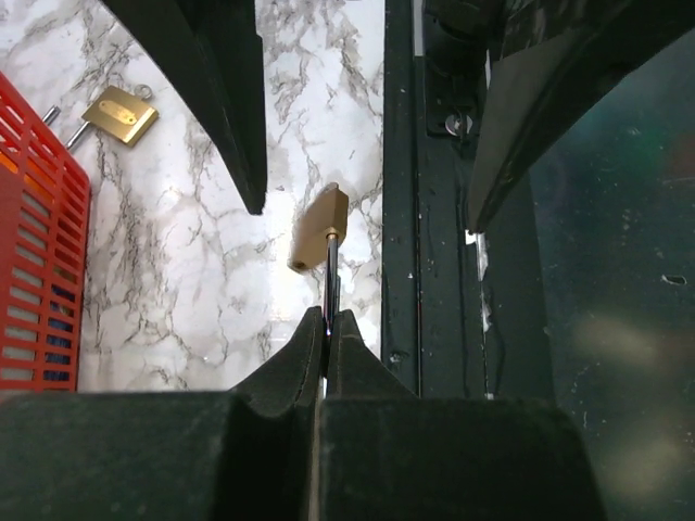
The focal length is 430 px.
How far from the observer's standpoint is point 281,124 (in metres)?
0.477

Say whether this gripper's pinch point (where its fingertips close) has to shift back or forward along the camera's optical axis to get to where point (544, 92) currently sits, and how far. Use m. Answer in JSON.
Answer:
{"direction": "back", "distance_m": 0.039}

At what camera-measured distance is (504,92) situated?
139 millimetres

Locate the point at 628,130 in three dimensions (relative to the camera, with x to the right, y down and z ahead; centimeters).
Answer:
(31.3, -15.2, 47.4)

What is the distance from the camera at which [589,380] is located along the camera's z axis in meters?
0.398

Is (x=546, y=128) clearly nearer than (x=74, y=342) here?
Yes

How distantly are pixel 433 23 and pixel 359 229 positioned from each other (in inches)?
9.69

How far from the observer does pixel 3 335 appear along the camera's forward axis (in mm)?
298

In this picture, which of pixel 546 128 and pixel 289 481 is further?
pixel 546 128

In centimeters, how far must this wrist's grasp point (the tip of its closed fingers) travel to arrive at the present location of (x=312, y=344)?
4.2

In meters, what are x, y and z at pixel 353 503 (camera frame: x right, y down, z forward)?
(0.000, 0.016, 0.029)

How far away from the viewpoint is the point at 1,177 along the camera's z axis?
0.307 metres

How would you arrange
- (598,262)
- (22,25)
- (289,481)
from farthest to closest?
(22,25)
(598,262)
(289,481)

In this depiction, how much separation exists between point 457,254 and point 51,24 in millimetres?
560

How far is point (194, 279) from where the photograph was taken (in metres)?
0.425

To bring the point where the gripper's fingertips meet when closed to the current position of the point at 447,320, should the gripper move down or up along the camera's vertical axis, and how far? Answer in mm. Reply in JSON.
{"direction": "down", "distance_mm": 35}

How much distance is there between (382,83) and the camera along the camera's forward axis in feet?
1.620

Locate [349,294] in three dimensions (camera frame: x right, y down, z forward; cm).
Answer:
(-0.1, 2.9, 42.1)

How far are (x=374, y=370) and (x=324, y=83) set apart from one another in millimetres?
467

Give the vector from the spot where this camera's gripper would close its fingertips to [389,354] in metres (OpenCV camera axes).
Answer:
(0.044, 0.066, 0.259)

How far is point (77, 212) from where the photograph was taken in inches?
16.19

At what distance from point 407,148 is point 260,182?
1.125 ft

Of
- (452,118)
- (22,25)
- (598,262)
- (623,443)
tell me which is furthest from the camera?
(22,25)

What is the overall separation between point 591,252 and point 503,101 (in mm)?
356

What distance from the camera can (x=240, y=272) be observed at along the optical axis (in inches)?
16.82

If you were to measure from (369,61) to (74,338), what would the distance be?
16.98 inches
